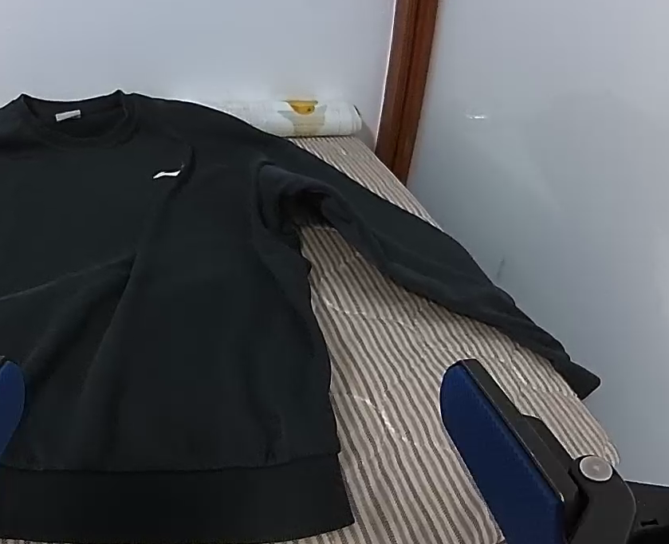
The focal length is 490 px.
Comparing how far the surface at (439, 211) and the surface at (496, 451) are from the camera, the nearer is the surface at (496, 451).
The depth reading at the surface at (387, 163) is 87.9 cm.
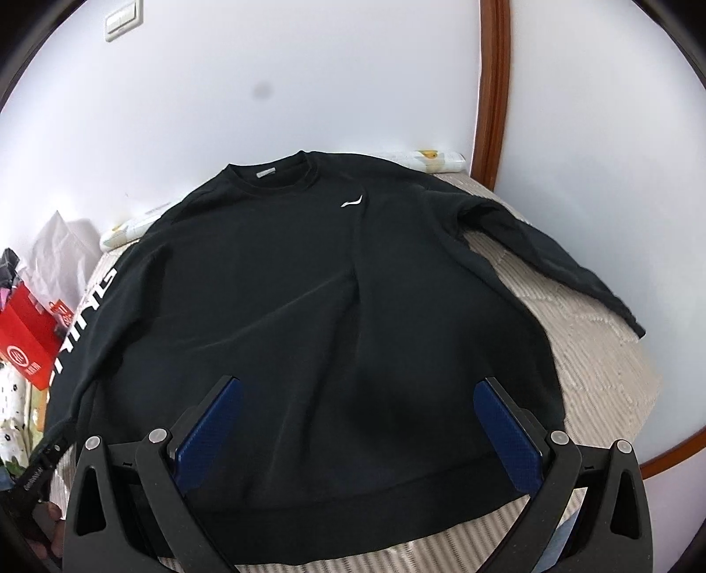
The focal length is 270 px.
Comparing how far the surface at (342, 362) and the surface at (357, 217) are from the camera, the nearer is the surface at (342, 362).
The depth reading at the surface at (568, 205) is 42.1 cm.
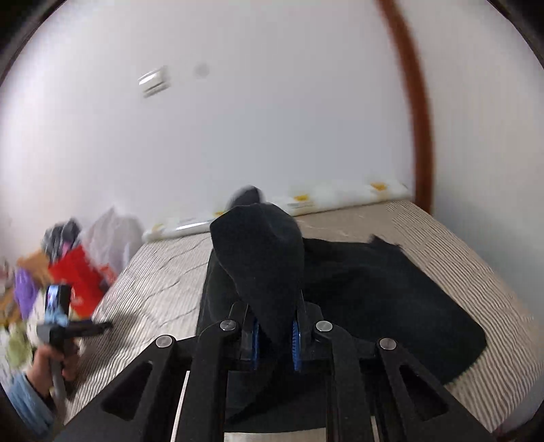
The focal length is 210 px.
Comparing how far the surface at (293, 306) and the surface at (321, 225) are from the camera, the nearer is the surface at (293, 306).
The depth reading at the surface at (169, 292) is 43.8 cm.
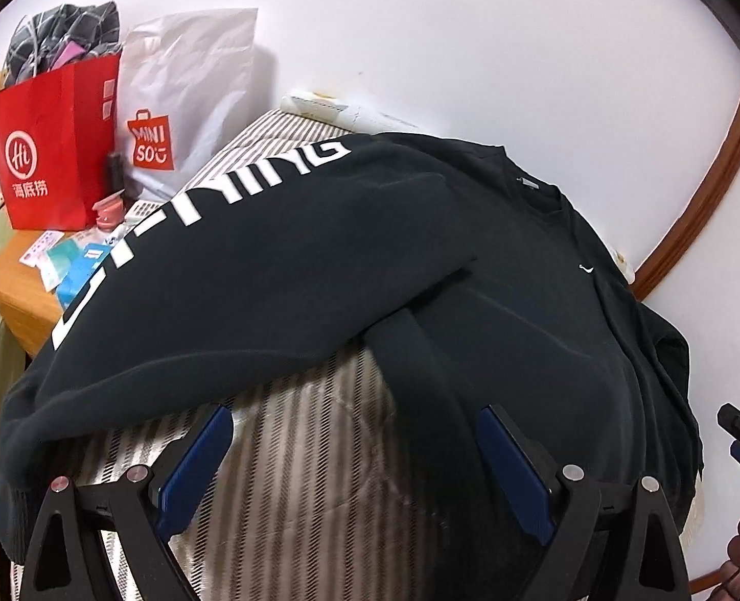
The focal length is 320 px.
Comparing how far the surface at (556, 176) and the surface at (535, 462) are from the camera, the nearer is the surface at (535, 462).
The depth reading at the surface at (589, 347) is 27.3 cm.
